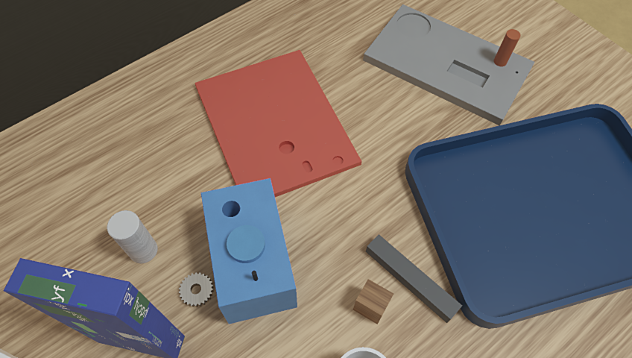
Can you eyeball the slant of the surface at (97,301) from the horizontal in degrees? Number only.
0
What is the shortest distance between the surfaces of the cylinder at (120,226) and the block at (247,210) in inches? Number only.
2.6
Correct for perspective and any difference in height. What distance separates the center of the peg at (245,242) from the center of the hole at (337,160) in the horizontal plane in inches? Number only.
6.6
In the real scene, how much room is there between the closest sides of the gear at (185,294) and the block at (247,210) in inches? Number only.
0.4
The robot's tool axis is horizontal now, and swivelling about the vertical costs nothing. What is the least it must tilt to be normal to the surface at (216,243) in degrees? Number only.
90
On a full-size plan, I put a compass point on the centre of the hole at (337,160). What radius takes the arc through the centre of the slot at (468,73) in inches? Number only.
9.0
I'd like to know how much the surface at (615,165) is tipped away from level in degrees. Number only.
0
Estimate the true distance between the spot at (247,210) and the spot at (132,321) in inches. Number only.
6.8
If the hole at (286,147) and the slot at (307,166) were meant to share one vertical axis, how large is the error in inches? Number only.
1.5
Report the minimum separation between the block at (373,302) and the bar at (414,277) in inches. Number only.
1.1
